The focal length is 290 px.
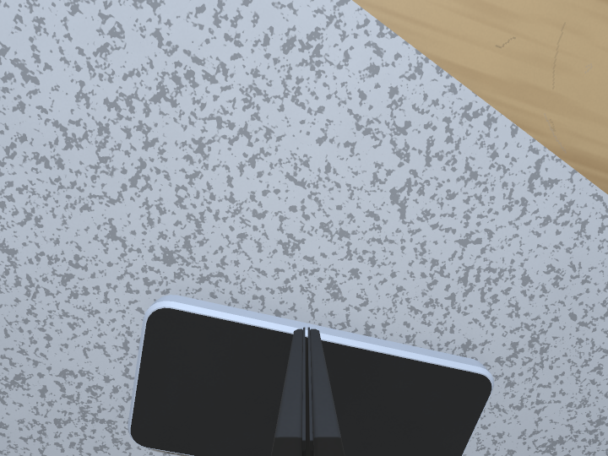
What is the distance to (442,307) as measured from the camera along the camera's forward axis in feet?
0.390

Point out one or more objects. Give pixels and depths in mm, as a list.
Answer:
- phone [240, 377]: 114 mm

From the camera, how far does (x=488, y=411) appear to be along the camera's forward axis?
0.131 m

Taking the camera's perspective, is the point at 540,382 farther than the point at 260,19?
Yes

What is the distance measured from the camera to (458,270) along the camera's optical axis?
11.5 centimetres

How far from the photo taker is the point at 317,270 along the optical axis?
114mm

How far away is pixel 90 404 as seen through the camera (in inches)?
4.93

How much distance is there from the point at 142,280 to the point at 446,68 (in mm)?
134

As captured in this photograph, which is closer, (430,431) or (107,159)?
(107,159)

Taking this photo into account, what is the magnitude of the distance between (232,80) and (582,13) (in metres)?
0.118

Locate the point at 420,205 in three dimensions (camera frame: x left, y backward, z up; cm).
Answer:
(-4.3, -10.9, 0.8)

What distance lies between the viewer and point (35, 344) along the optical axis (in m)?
0.118

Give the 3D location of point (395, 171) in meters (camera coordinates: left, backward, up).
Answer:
(-0.033, -0.106, 0.021)

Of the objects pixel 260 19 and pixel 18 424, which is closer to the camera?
pixel 260 19

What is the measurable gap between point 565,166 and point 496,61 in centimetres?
4.6

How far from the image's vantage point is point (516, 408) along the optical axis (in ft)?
0.430

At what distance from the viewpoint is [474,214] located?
4.35 inches

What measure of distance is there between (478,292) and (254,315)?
89mm
